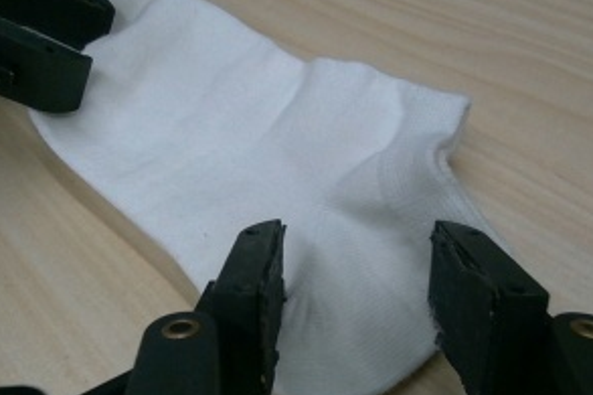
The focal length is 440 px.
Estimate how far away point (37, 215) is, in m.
0.146
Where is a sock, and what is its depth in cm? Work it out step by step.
Pixel: (296, 189)
Edges: (174, 258), (376, 71)
Size in pixels = √((376 − 174)² + (258 − 71)²) = 275 px
Real size ≈ 7.7 cm
Distance = focal length × real size ÷ size in pixels = 440 × 7.7 ÷ 275 = 12.3 cm
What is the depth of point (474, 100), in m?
0.147
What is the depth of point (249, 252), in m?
0.080
